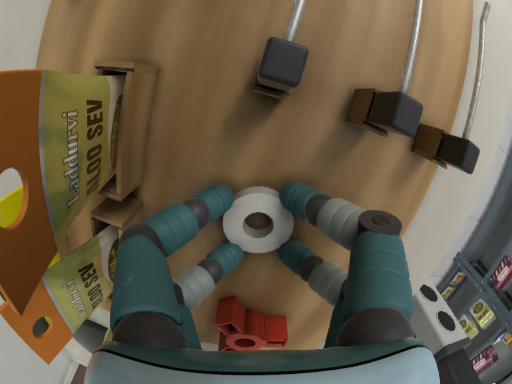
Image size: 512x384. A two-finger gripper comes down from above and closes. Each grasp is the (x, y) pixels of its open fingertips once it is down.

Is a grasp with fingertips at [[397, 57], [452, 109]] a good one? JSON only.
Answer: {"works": false, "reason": "misses"}

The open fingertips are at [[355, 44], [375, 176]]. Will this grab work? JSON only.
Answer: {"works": false, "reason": "blocked"}

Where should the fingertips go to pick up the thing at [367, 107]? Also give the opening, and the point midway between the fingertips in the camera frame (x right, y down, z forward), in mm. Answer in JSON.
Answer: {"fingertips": [[317, 77], [412, 142]], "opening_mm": 64, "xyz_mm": [56, -39, 93]}

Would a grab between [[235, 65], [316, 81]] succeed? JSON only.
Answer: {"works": true}

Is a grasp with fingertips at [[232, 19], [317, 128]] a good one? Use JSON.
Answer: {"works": false, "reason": "blocked"}

